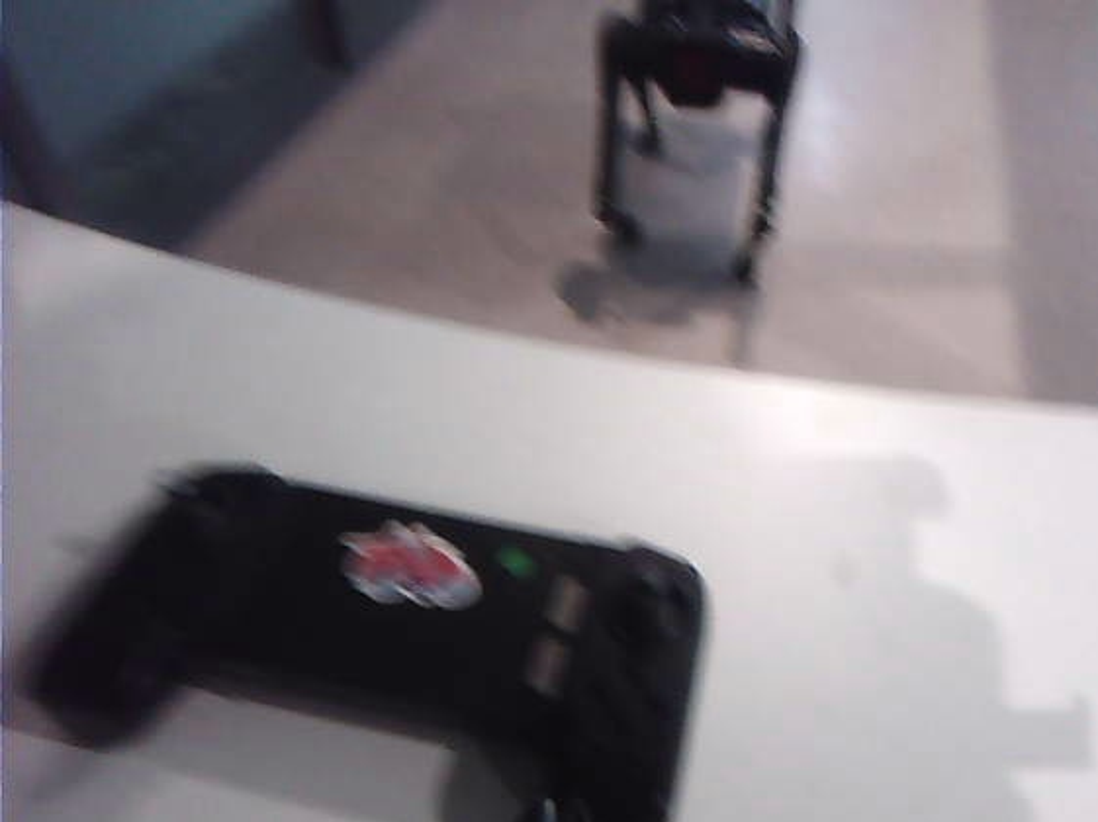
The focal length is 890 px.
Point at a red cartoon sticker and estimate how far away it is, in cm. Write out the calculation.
Pixel: (398, 562)
Edge pixels: (347, 557), (471, 570)
Span in the image = √((471 − 347)² + (570 − 557)²) = 125 px
Real span ≈ 4.7 cm
Distance = focal length × real span / span in the image = 890 × 4.7 / 125 = 33.5 cm
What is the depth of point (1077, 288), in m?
1.654
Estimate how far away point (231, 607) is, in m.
0.314
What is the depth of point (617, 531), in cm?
37.7
